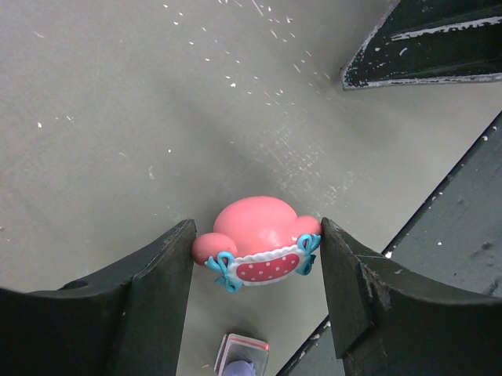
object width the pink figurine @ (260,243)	0.038 m
